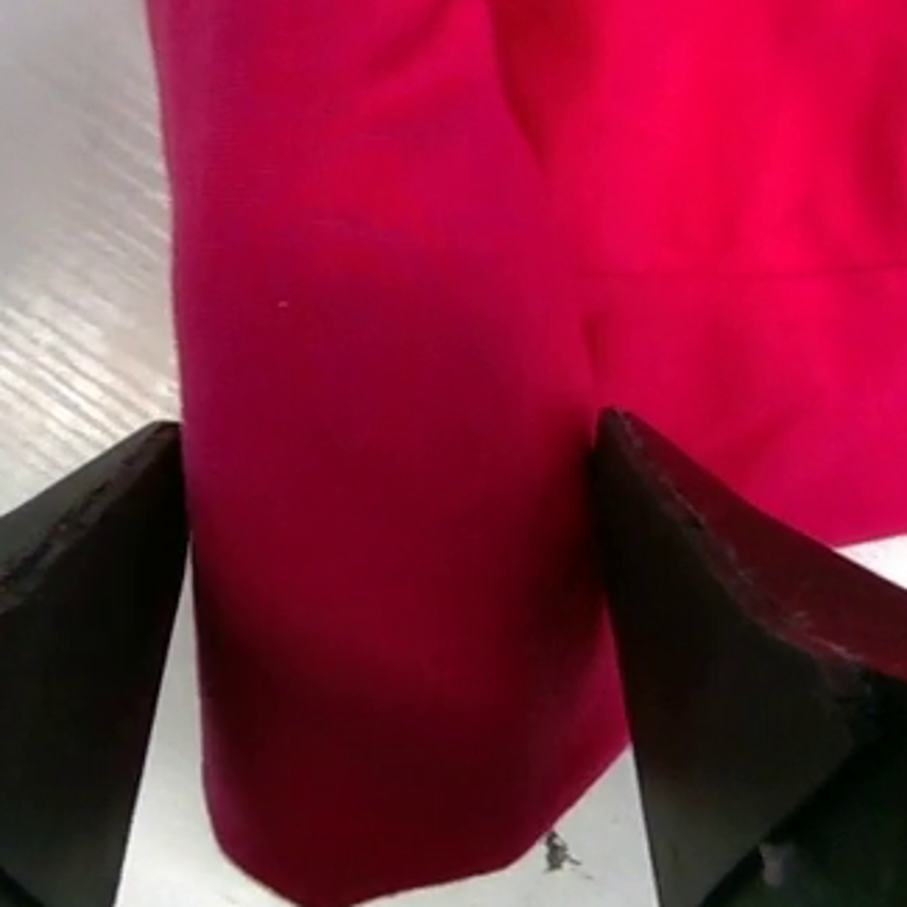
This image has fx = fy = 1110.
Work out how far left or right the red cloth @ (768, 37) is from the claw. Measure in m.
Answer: right 0.061
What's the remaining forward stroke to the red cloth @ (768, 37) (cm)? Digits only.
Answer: 6.7
